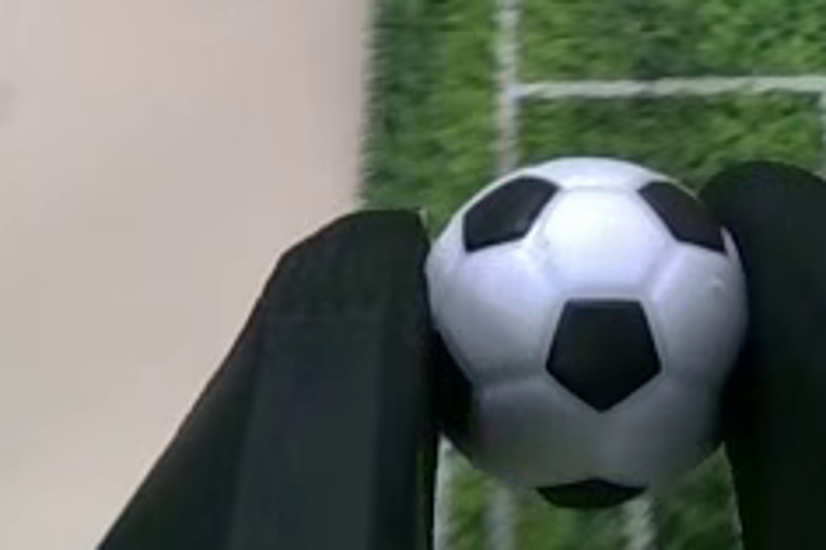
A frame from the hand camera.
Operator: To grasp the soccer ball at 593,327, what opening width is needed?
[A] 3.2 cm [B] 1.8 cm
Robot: [B] 1.8 cm
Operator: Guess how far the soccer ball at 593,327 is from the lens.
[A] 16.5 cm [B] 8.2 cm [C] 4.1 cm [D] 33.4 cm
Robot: [B] 8.2 cm
